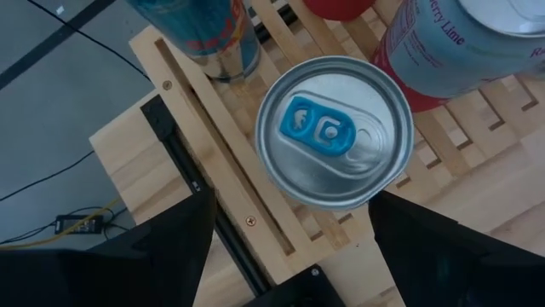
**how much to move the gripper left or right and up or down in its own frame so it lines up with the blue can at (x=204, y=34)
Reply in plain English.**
The sideways and vertical offset from the gripper's axis to the blue can at (x=204, y=34) is 4.8 centimeters left and 6.6 centimeters up.

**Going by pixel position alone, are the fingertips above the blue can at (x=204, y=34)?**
No.

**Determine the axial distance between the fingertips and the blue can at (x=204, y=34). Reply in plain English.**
The fingertips would come level with the blue can at (x=204, y=34) after a forward move of 6.5 centimeters.

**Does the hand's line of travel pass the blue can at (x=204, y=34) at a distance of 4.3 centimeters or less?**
no

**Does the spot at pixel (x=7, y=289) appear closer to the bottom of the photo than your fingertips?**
Yes.

